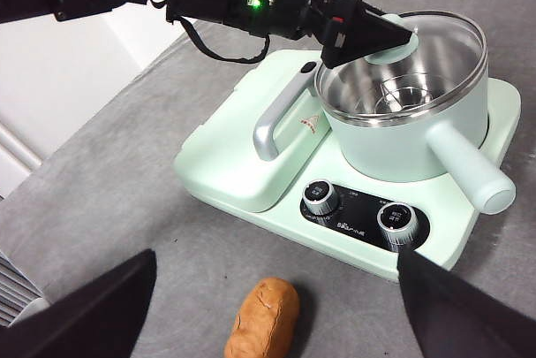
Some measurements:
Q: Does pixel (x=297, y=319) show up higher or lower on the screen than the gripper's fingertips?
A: Lower
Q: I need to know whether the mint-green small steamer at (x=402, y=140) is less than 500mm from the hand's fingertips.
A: Yes
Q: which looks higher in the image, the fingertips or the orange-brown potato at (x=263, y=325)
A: The fingertips
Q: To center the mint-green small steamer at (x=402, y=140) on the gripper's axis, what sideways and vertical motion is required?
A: Right 111mm; down 36mm
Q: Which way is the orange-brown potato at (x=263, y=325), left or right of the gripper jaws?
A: Left
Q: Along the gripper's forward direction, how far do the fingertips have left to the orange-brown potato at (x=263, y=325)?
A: 183mm
